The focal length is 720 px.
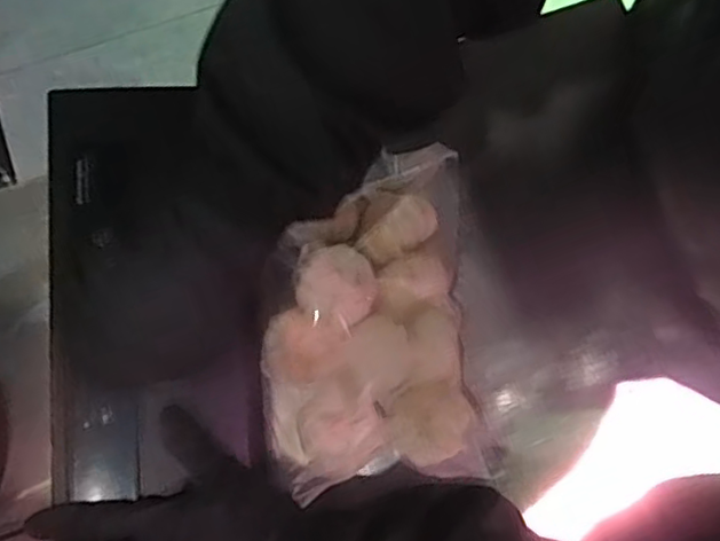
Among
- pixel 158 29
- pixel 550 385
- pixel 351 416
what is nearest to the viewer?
pixel 351 416

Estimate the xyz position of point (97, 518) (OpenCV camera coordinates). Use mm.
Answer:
(-165, 156, 452)

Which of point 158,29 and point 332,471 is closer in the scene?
point 332,471

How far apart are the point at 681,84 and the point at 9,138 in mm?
1330

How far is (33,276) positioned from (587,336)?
437mm

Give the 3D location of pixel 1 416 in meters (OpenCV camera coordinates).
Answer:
(-0.270, 0.110, 0.543)

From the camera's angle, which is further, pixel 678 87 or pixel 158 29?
pixel 158 29

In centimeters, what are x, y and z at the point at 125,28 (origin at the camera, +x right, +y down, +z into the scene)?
(-49.2, -50.7, 150.8)

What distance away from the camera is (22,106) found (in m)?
1.482

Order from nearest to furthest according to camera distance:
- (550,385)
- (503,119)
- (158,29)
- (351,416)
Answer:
(351,416), (550,385), (503,119), (158,29)

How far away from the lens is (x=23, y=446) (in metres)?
0.536

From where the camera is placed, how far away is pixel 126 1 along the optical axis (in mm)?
1505

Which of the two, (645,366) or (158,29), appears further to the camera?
(158,29)

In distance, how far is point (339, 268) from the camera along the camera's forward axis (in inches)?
18.86

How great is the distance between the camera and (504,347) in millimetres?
554

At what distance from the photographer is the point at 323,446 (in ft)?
1.638

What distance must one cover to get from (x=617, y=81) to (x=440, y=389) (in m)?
0.293

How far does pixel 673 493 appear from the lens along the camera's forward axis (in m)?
0.310

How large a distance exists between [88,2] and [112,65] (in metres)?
0.135

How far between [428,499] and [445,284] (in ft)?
0.564

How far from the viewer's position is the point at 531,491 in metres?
0.517

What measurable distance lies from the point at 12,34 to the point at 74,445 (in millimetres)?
1299

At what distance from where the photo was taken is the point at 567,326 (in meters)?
0.564
